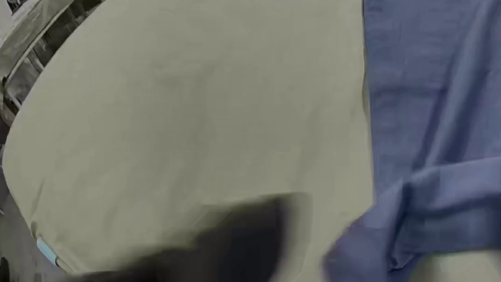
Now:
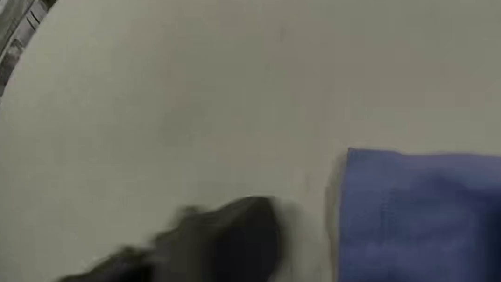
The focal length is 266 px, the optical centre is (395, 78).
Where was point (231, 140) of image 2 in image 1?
out of view
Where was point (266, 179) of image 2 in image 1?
[326, 1]
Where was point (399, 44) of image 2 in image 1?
out of view
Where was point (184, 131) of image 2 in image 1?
out of view
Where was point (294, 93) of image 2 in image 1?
out of view
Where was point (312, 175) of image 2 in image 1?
out of view
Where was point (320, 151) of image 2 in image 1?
out of view
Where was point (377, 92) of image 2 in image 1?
out of view
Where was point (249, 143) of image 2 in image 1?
out of view
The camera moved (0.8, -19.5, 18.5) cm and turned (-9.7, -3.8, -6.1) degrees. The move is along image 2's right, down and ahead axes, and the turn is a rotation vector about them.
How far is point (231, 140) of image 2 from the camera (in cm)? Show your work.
Same point in image 1: out of view, so can't triangulate
Estimated depth ≈ 11.3 cm
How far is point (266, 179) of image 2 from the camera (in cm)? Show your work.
Same point in image 1: (326, 1)
Lens distortion: too large to triangulate
Estimated depth ≈ 10.4 cm
